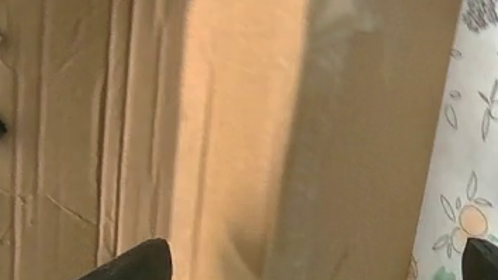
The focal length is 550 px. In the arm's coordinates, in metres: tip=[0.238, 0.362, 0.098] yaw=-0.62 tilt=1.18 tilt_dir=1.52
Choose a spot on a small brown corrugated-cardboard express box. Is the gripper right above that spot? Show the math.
Small brown corrugated-cardboard express box: at (256, 128)
Spot straight below the gripper: (496, 237)
Error right in the picture: about -0.011 m
Error up in the picture: about 0.034 m
Picture right, in the arm's axes = (cos(yaw), sin(yaw)) = (cos(-0.62), sin(-0.62)) = (0.814, -0.581)
Picture up, in the arm's axes = (-sin(yaw), cos(yaw)) = (0.581, 0.814)
Move = error right * picture right + error up * picture up = -0.011 * (0.814, -0.581) + 0.034 * (0.581, 0.814) = (0.011, 0.034) m
Target = tip + move = (0.238, 0.362) + (0.011, 0.034) = (0.249, 0.396) m
Distance to move = sqrt(0.011^2 + 0.034^2) = 0.036 m
Lined up (within 0.02 m)? 0.036 >= 0.02, so no
